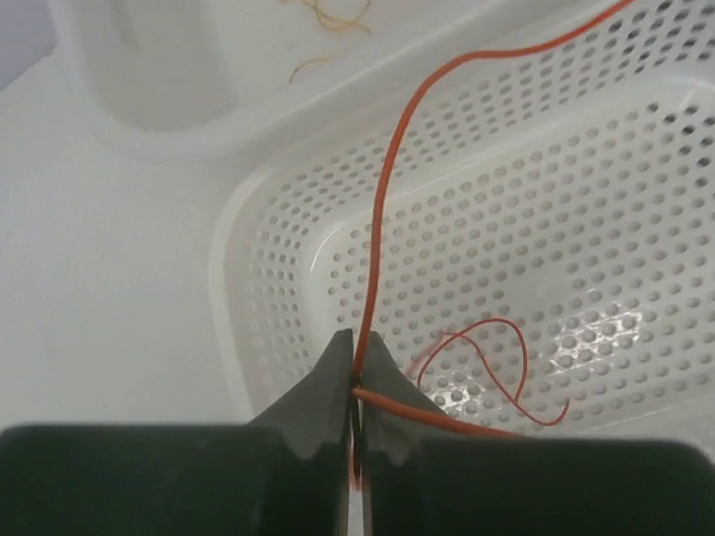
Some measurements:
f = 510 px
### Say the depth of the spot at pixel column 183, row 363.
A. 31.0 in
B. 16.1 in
B. 16.1 in

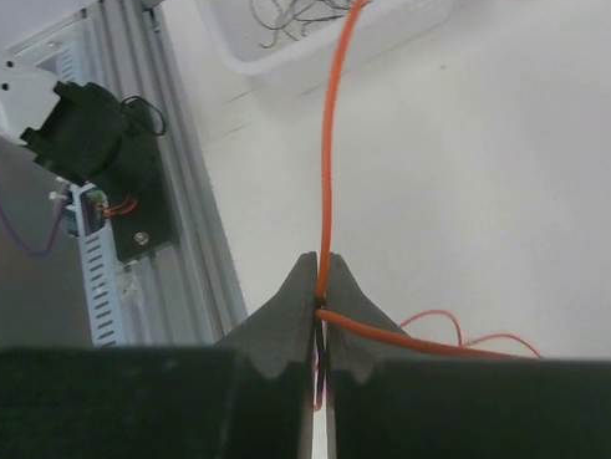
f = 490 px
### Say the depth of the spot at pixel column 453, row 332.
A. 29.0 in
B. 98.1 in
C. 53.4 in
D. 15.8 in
D. 15.8 in

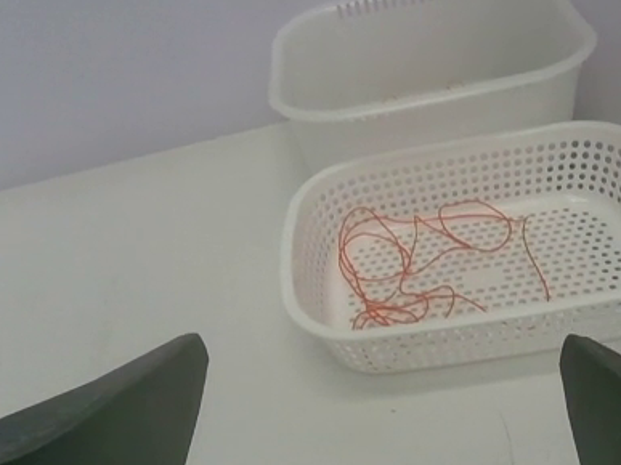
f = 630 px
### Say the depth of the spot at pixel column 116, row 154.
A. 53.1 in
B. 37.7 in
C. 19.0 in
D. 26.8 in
B. 37.7 in

